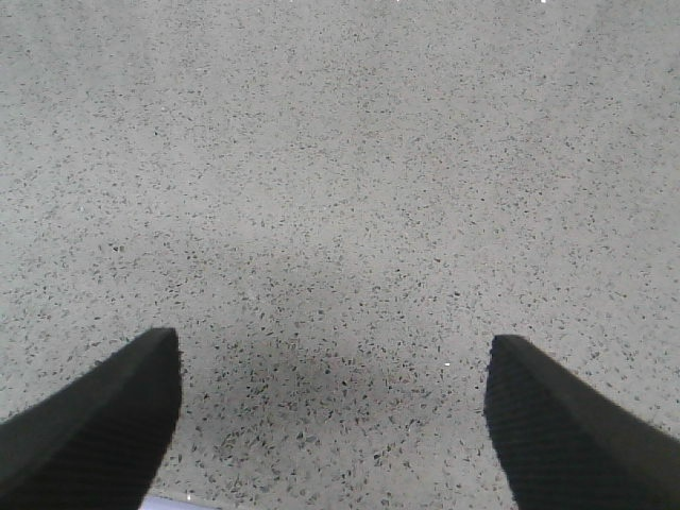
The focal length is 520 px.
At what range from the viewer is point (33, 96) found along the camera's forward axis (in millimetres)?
369

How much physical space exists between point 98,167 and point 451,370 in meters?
0.251

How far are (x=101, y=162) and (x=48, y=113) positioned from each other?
0.061m

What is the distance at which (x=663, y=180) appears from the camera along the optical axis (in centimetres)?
36.7

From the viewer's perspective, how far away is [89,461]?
7.7 cm

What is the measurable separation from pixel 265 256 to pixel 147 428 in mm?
214

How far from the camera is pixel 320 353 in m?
0.280

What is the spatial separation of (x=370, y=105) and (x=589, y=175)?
161mm

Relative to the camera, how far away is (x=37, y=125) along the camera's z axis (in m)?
0.355

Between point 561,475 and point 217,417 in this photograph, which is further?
point 217,417

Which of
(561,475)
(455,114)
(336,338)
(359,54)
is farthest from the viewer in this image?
(359,54)

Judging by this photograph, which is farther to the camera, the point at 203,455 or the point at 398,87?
the point at 398,87

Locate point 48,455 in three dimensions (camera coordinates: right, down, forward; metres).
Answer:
(-0.036, 0.027, 0.066)

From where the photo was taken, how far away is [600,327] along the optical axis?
301mm

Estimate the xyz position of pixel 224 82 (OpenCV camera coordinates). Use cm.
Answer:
(-8.3, -11.9, 39.0)

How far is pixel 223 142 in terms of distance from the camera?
0.358 m

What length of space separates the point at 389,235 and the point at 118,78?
23.2cm

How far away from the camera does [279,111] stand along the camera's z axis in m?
0.378

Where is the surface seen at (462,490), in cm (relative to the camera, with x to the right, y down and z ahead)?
(6.0, 11.7, 24.9)

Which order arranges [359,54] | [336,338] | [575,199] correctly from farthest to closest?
[359,54], [575,199], [336,338]

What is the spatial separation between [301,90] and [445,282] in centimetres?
18.3

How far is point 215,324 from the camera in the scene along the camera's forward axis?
0.285 metres

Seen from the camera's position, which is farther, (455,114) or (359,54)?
(359,54)
